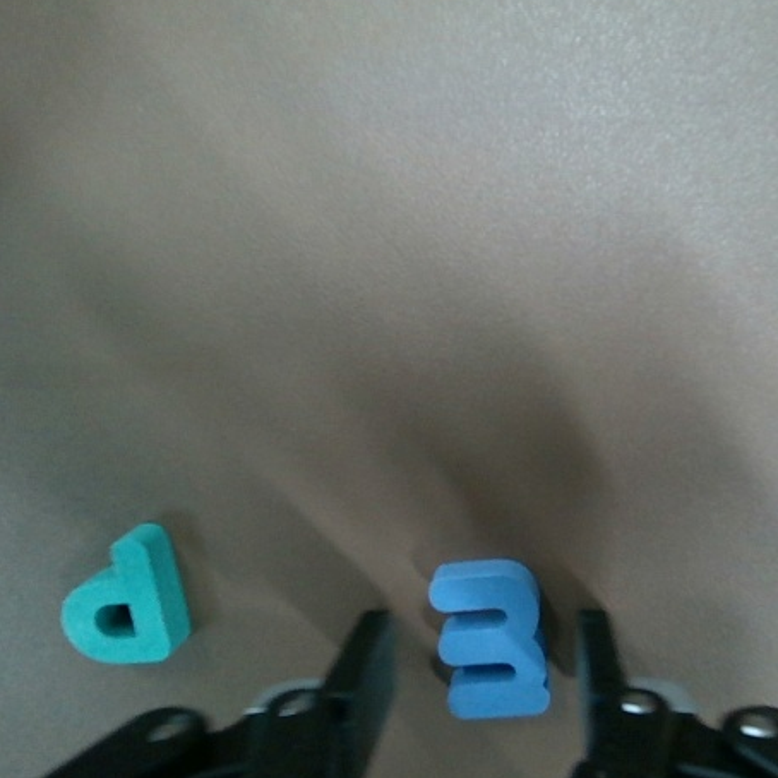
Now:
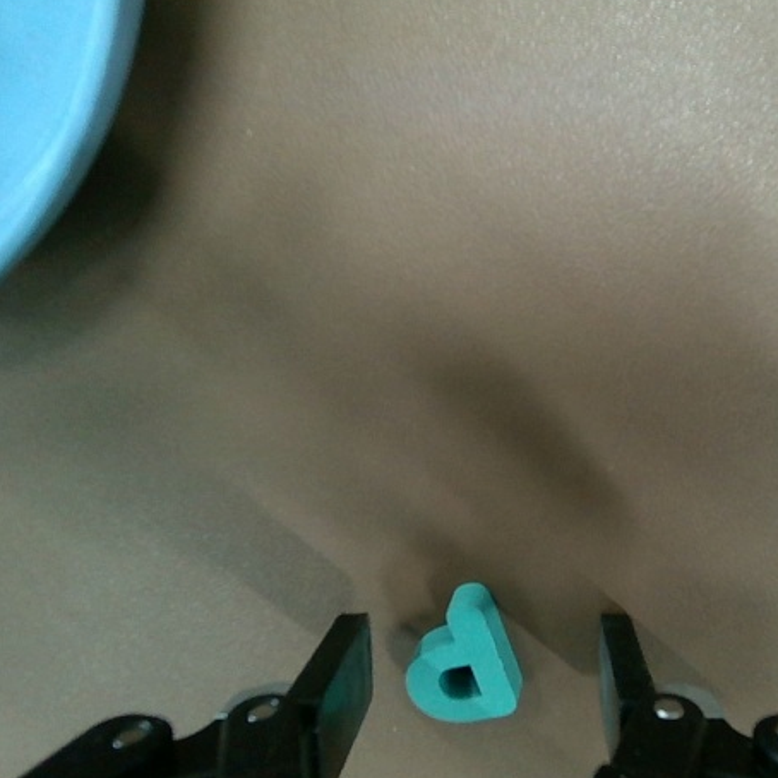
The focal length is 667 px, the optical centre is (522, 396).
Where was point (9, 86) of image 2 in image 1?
out of view
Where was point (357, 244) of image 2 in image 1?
[82, 176]
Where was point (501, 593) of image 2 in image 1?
[183, 543]
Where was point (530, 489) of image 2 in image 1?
[221, 442]
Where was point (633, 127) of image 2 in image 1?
[346, 122]
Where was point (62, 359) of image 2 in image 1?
out of view
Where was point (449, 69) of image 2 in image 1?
[188, 33]
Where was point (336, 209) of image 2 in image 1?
[66, 139]
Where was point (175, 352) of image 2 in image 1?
out of view
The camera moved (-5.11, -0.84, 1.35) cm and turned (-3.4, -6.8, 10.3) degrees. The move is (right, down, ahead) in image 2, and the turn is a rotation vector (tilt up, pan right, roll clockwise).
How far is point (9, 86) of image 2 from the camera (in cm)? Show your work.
Same point in image 1: out of view, so can't triangulate
Depth by eye ≈ 12.2 cm
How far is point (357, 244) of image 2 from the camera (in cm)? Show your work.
Same point in image 1: (82, 176)
Lens distortion: small
Corrected for the turn = (82, 176) rotated by (3.4, 6.8, -10.3) degrees = (148, 220)
Parallax in x = 148 - 357 = -209 px
Pixels from centre = 148 - 522 = -374 px
Depth = (focal length * move right - pixels from centre * move ahead) / parallax = (667 * (-5.11) - (-374) * 1.35) / (-209) = (-3408.37 - (-504.9)) / (-209) = -2903.47 / (-209) = 13.9 cm
